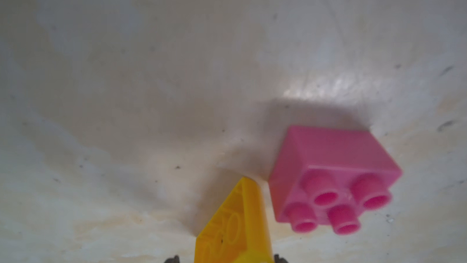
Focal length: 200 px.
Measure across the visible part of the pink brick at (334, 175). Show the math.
Physical size ~ 3.3 cm
Edges: (331, 225), (338, 129)
Size in pixels = sqrt((338 - 331)**2 + (225 - 129)**2) = 96 px
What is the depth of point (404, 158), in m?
0.077
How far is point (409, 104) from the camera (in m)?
0.062
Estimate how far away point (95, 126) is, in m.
0.067
